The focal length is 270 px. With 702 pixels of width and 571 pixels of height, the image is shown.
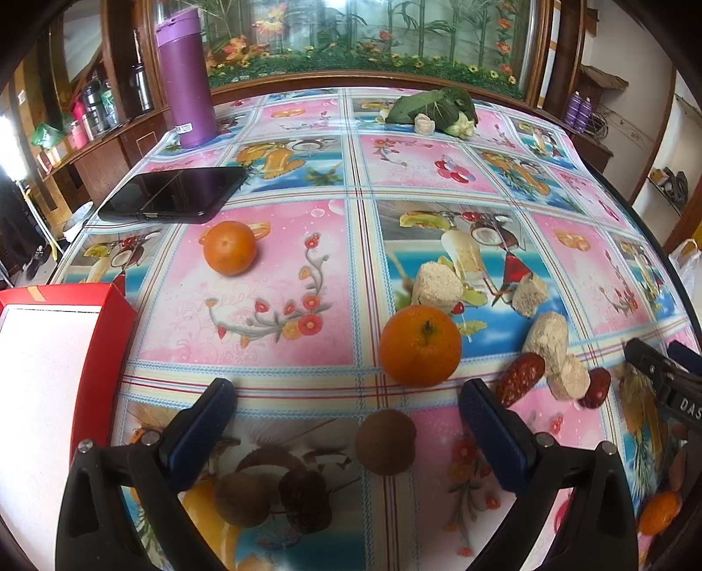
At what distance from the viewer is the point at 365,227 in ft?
0.570

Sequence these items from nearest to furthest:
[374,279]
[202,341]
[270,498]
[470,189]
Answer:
[270,498] → [202,341] → [374,279] → [470,189]

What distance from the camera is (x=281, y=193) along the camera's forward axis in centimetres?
19.8

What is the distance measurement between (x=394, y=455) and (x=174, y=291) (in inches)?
5.96

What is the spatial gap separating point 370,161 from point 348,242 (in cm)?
11.9

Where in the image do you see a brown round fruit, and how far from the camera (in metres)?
(385, 441), 0.083 metres

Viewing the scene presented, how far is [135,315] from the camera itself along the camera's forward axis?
126mm

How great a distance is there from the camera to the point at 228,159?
24.8 centimetres

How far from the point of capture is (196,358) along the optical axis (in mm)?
120

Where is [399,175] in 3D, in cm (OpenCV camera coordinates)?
(4.6, -11.2, 21.7)

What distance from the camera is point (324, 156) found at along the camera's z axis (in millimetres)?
240

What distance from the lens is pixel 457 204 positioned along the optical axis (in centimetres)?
19.4

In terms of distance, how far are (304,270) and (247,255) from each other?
0.110 feet

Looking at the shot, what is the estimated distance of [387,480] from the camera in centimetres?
9.0

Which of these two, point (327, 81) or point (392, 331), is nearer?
point (392, 331)

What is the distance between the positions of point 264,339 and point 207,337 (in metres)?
0.033

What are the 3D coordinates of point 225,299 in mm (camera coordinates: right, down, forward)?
(-69, -2, 141)

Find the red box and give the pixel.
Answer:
(57, 395)

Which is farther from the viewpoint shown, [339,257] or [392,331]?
[339,257]
